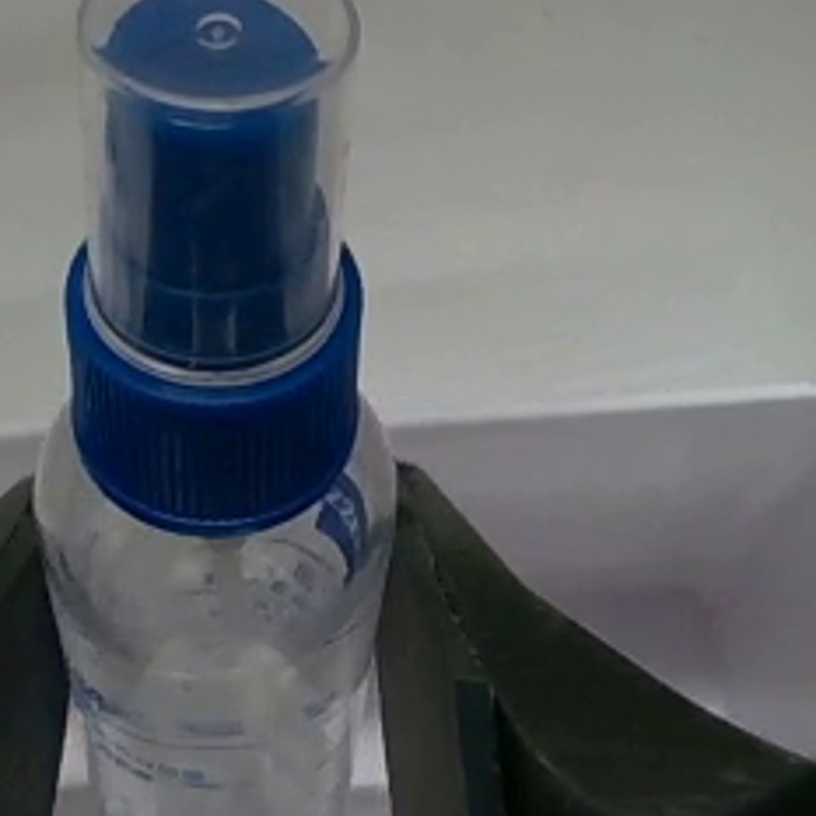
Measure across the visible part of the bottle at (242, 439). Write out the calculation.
True span ≈ 3.0 cm
Edge pixels: (47, 439), (383, 439)
Span in the image = 383 - 47 = 336 px
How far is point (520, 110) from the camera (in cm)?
35.4
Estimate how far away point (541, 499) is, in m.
0.21
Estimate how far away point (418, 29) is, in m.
0.37
